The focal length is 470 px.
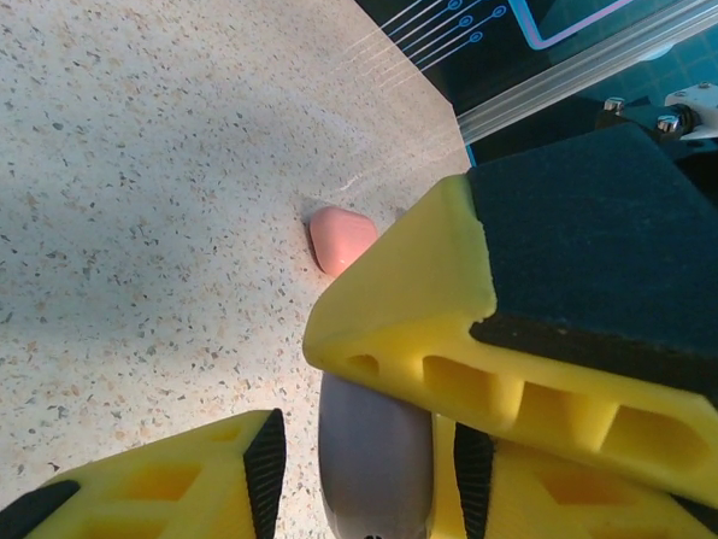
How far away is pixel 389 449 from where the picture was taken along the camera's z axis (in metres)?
0.074

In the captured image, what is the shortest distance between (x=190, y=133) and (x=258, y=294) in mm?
86

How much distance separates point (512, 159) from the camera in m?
0.079

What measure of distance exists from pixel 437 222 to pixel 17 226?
14.5 centimetres

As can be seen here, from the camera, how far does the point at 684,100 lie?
5.33 inches

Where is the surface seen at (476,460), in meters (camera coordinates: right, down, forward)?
(0.019, 0.031, 0.077)

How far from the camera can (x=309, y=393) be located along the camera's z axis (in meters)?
0.238

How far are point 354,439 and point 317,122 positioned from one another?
30.3 centimetres

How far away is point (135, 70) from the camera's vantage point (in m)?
0.213

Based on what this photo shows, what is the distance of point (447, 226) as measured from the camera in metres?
0.068

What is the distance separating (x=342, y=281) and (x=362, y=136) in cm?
34.2

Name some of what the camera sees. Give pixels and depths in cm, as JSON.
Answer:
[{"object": "pink case", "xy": [340, 238], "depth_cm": 27.8}]

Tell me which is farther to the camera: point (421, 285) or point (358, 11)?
point (358, 11)

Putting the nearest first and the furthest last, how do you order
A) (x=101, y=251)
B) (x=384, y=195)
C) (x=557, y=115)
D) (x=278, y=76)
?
(x=101, y=251)
(x=278, y=76)
(x=384, y=195)
(x=557, y=115)

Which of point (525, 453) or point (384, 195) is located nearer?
point (525, 453)

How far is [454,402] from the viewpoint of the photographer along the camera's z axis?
6.9 centimetres

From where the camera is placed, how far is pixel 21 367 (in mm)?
138

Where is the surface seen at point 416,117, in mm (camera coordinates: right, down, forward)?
(69, -182, 559)
